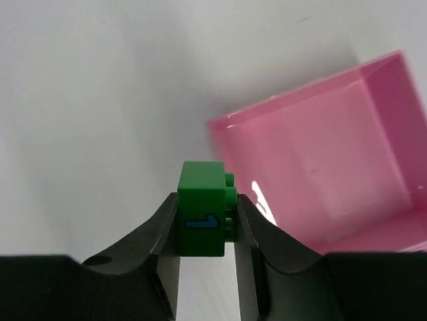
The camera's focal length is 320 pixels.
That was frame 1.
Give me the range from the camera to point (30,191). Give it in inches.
About 12.7 inches.
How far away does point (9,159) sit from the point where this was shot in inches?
About 12.8 inches.
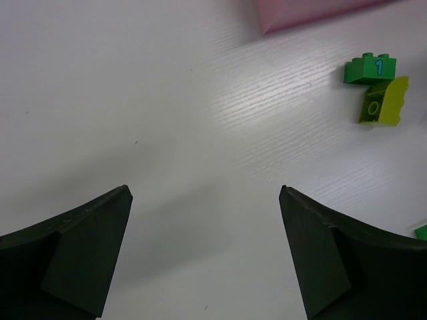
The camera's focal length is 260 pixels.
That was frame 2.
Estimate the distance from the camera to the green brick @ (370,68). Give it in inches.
Looks like 9.3 inches.
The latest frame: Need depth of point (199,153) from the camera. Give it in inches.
10.2 inches from the camera.
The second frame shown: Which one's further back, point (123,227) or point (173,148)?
Point (173,148) is further away.
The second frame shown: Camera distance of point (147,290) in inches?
It's roughly 10.6 inches from the lens.
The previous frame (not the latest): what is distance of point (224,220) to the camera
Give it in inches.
That's 4.9 inches.
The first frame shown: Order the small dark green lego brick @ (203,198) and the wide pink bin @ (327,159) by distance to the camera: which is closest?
That would be the small dark green lego brick.
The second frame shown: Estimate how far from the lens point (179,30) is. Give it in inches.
It's 9.7 inches away.
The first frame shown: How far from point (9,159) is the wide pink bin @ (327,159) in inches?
Around 12.8 inches, point to point.
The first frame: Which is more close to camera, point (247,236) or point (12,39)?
The nearer one is point (247,236).
